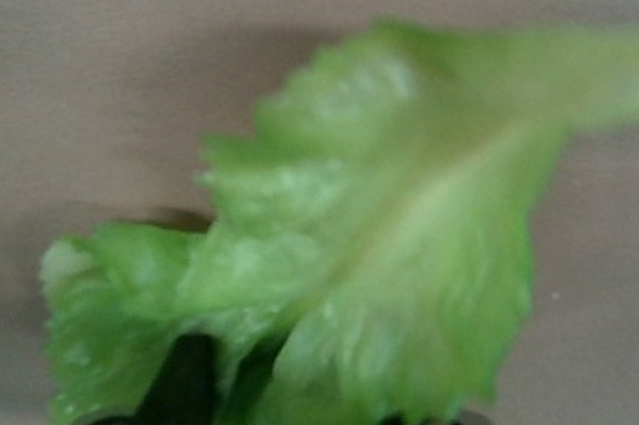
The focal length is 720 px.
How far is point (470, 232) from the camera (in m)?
0.127
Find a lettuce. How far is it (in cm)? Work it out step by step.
Location: (360, 271)
Endpoints: (271, 99), (487, 398)
Span in pixels = √((487 - 271)² + (398 - 99)²) = 369 px
Real span ≈ 6.5 cm
Depth = focal length · real span / span in pixels = 720 · 6.5 / 369 = 12.7 cm
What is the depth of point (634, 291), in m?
0.154
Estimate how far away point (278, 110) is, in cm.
12.9
